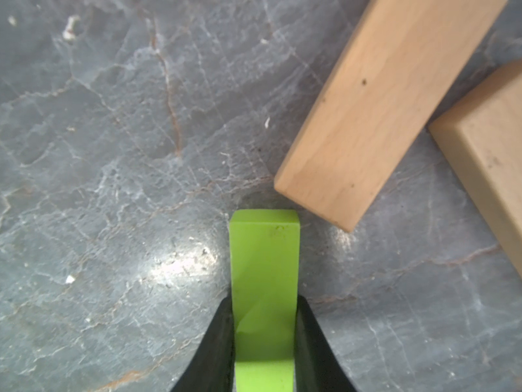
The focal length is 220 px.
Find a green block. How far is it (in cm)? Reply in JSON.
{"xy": [263, 230], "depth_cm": 7.4}
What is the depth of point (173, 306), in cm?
10.0
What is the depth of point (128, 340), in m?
0.106
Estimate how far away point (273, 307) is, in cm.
8.1
